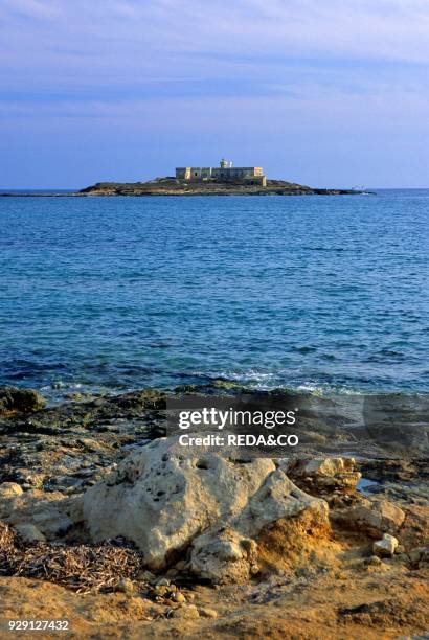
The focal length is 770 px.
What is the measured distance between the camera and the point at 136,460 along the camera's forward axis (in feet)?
27.7

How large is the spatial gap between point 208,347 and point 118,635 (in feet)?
50.2

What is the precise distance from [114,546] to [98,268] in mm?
34568

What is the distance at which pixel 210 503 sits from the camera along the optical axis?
7.97 metres

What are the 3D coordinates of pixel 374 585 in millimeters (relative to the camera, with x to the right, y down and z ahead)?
(1518, 2524, 7285)

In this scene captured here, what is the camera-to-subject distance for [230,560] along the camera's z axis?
7441mm

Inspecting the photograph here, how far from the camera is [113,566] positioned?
24.0 feet

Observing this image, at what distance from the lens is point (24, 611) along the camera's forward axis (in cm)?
647

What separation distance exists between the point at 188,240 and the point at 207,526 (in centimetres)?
5490

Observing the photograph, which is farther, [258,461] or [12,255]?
[12,255]

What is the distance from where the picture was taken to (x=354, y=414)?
49.2ft

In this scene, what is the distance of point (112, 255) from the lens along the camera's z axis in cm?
4859

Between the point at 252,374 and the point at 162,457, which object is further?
the point at 252,374

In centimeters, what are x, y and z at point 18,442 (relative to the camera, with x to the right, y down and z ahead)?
(-337, 211, 1313)

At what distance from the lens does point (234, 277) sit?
124 ft

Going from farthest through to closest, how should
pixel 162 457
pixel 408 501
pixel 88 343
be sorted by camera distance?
pixel 88 343 > pixel 408 501 > pixel 162 457

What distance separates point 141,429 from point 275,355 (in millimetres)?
7240

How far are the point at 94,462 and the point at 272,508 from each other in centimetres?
467

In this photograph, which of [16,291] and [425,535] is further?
[16,291]

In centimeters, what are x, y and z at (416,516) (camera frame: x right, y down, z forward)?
(235, 228, 890)

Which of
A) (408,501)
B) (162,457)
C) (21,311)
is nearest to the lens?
(162,457)

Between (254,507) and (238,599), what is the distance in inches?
44.1

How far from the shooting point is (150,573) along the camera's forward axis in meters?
7.43
